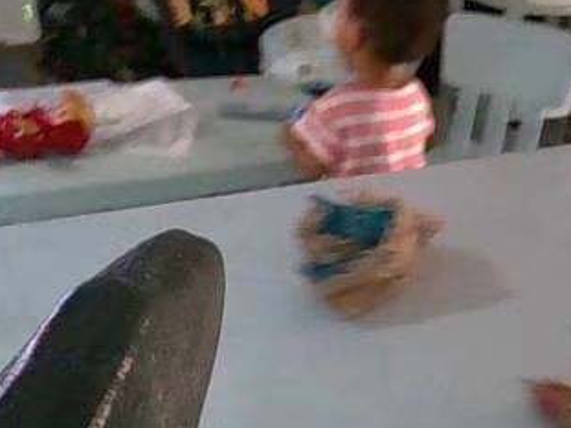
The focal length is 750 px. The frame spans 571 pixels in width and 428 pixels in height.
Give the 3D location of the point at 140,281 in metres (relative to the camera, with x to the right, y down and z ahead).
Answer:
(-0.015, 0.007, 0.080)

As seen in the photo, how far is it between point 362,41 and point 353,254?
0.804 metres

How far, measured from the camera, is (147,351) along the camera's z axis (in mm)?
73

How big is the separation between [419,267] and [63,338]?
381 millimetres

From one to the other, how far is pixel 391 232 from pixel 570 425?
5.07 inches

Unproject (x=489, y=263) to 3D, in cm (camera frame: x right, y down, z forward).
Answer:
(12.7, 3.1, 45.2)

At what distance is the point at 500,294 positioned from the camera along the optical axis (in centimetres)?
41.9

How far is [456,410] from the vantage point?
1.073 feet

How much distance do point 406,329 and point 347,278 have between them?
0.041 meters

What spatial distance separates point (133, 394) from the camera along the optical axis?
0.226 ft

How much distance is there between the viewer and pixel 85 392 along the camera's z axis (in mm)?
65

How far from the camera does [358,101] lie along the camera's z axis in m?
1.168

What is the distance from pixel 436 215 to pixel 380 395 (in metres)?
0.204

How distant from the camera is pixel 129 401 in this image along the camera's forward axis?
0.068 m

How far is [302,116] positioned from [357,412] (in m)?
0.908

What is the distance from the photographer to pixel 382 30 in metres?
1.117

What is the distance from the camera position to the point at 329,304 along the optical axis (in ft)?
1.302

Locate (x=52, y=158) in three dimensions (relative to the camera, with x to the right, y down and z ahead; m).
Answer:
(-0.362, -0.087, 1.219)

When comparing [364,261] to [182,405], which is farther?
[364,261]
